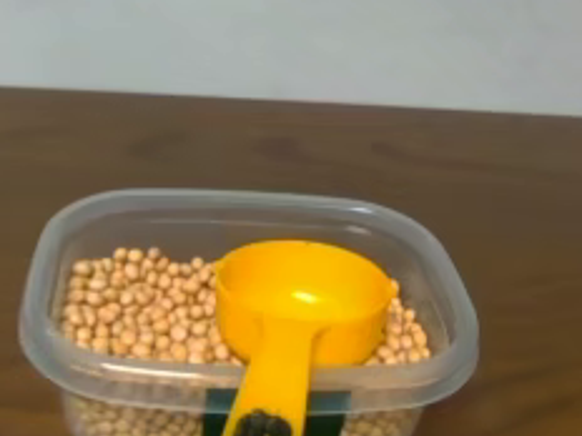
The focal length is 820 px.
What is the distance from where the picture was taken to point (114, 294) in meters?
0.311

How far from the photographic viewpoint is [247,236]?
0.346m

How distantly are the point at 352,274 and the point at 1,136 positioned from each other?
312 mm

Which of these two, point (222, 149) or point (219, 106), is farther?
point (219, 106)

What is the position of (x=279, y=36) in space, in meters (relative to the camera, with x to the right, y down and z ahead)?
(-0.009, -0.134, 0.601)

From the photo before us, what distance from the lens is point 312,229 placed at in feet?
1.144

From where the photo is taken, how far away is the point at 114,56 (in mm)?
590

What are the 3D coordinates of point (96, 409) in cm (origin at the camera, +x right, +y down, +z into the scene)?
(-6.4, 6.3, 26.2)

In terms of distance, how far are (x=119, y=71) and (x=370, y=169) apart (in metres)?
0.201

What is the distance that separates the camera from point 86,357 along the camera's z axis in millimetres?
250

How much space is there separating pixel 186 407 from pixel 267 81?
0.403 meters

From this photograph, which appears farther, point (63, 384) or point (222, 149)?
point (222, 149)

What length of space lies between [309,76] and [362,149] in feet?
0.282

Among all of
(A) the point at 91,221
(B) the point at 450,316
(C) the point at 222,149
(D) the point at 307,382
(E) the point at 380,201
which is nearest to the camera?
(D) the point at 307,382

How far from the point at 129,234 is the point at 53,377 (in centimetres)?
9.5

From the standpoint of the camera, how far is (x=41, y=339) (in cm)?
25.6

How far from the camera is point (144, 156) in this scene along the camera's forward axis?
0.527m

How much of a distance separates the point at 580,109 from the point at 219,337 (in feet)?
1.536

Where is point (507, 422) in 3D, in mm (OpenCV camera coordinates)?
(91, 87, 350)

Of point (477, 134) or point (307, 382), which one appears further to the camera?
point (477, 134)

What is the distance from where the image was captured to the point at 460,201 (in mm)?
518

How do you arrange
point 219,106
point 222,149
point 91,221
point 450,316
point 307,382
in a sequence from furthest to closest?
1. point 219,106
2. point 222,149
3. point 91,221
4. point 450,316
5. point 307,382

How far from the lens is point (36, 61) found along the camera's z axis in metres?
0.584
